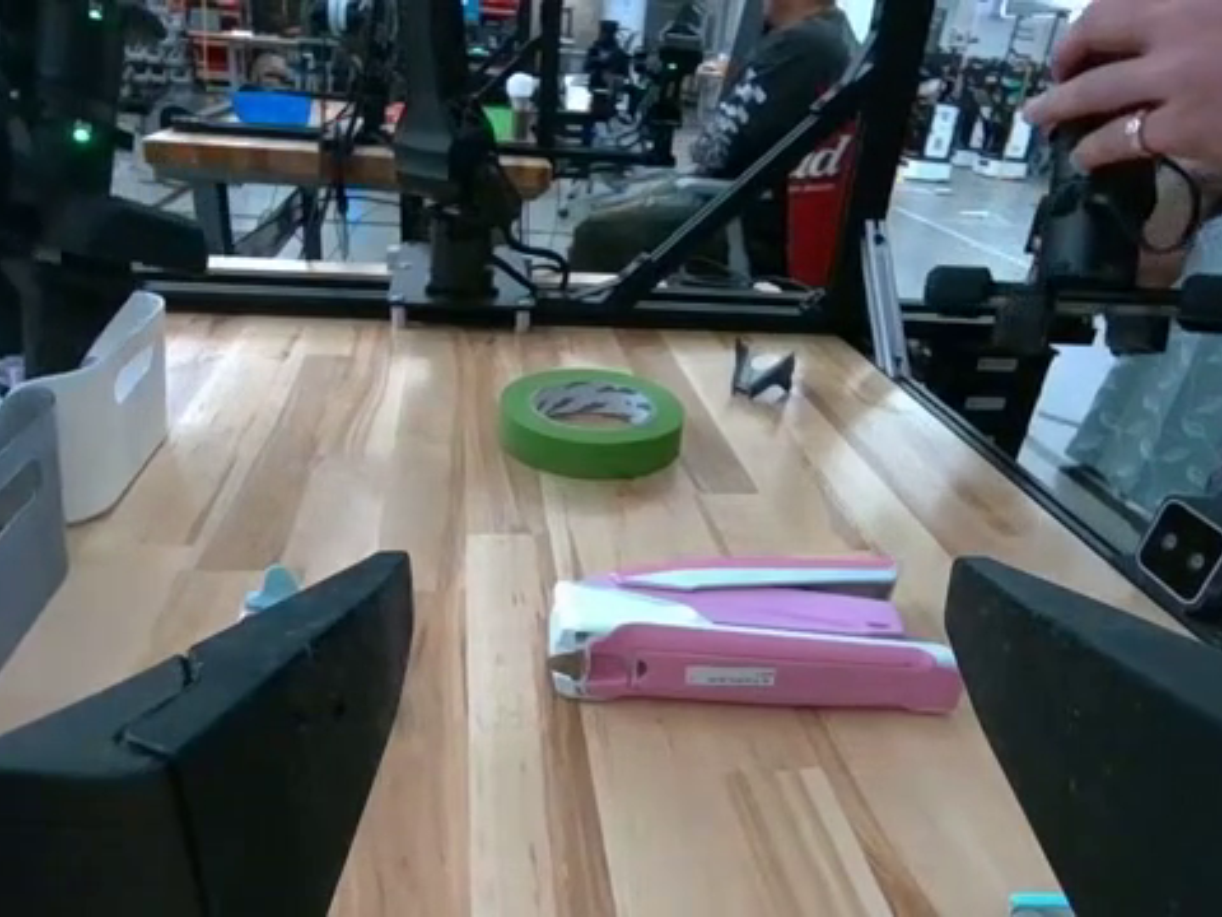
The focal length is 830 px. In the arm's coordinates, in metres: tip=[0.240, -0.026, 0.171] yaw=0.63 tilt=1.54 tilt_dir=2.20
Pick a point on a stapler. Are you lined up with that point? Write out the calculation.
Stapler: pixel (752, 640)
Going straight down, the gripper lands: below the picture
Offset right in the picture ~ 0.053 m
Offset up in the picture ~ 0.188 m
Picture right, in the arm's axes = (cos(yaw), sin(yaw)) = (cos(0.63), sin(0.63)) = (0.808, 0.589)
Picture up, in the arm's axes = (-sin(yaw), cos(yaw)) = (-0.589, 0.808)
Move = offset right * picture right + offset up * picture up = 0.053 * (0.808, 0.589) + 0.188 * (-0.589, 0.808) = (-0.068, 0.183) m
Target = tip + move = (0.240, -0.026) + (-0.068, 0.183) = (0.172, 0.157) m
Distance to move = sqrt((-0.068)**2 + 0.183**2) = 0.195 m
Lined up (within 0.02 m)? 0.195 >= 0.02, so no
